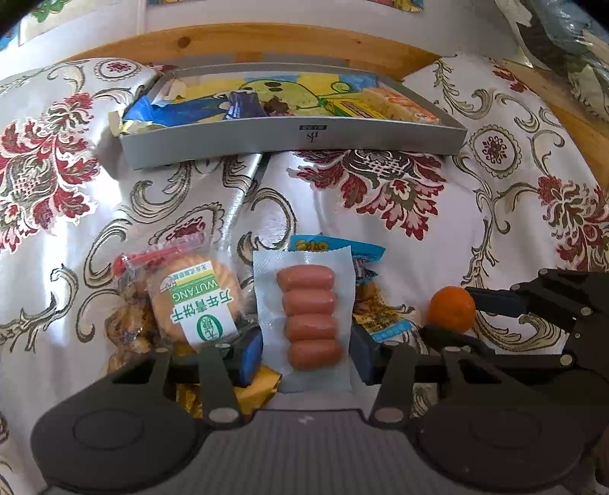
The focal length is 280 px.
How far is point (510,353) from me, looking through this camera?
Around 6.2 inches.
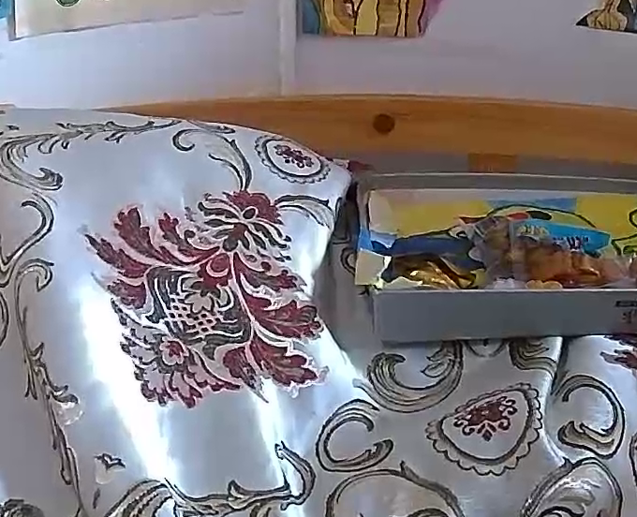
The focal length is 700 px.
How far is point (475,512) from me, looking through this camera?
Around 12.1 inches.
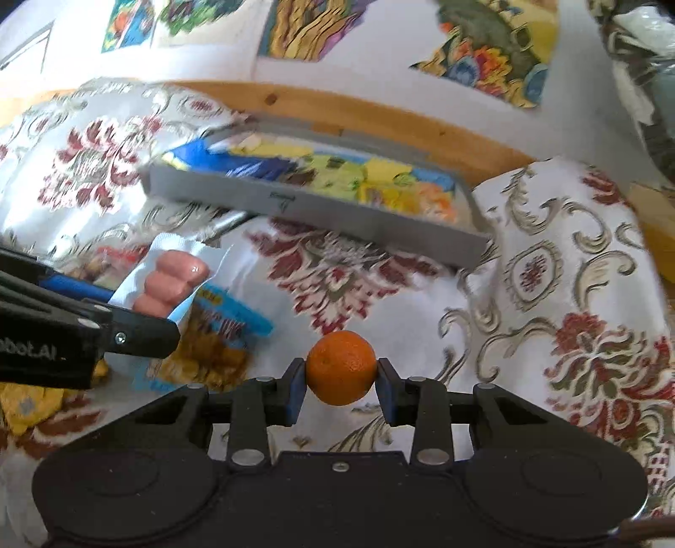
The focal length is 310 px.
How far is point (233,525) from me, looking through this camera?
Around 1.5 inches.
